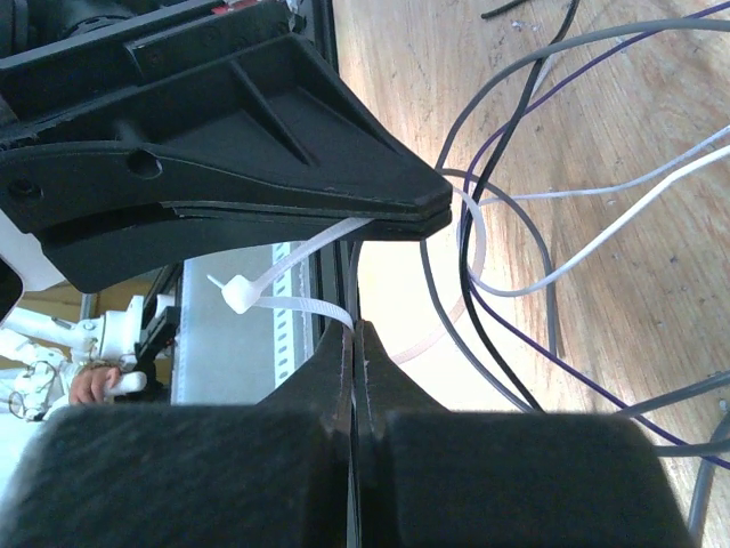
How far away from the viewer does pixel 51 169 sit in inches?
4.61

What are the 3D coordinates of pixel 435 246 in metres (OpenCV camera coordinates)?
(0.037, -0.017, 0.250)

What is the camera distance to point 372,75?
13.19 inches

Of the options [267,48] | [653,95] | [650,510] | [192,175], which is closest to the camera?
[650,510]

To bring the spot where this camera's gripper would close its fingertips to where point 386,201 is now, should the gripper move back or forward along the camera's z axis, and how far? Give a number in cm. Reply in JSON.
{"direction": "back", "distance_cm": 3.6}

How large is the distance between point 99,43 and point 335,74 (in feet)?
0.228

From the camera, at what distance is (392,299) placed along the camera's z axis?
275 millimetres

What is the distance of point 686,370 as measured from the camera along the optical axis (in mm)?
142

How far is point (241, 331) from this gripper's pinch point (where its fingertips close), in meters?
0.360

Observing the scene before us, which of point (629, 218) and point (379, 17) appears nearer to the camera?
point (629, 218)

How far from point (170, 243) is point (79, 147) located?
0.119 feet

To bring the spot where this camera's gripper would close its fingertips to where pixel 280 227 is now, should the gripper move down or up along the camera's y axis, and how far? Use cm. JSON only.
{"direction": "up", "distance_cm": 3.2}

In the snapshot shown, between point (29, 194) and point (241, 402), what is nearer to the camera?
point (29, 194)

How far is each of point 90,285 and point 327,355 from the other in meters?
0.094

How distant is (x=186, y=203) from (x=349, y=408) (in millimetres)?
84

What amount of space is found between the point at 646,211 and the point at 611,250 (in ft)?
0.058

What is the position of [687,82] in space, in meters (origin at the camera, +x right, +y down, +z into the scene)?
(0.111, -0.067, 0.154)

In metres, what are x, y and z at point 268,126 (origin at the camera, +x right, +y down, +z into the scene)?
(-0.030, -0.045, 0.134)

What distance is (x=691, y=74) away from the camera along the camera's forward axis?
15.3cm

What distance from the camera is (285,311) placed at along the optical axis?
15.42 inches

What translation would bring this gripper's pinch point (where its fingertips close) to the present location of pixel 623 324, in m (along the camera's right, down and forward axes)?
(0.098, -0.001, 0.011)

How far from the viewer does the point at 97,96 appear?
0.134 metres

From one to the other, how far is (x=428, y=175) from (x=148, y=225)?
0.084m

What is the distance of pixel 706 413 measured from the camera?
13.6cm

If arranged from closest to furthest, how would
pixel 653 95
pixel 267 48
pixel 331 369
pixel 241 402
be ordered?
pixel 331 369 < pixel 267 48 < pixel 653 95 < pixel 241 402

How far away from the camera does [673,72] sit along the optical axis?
15.8 cm

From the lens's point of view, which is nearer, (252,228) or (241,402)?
(252,228)
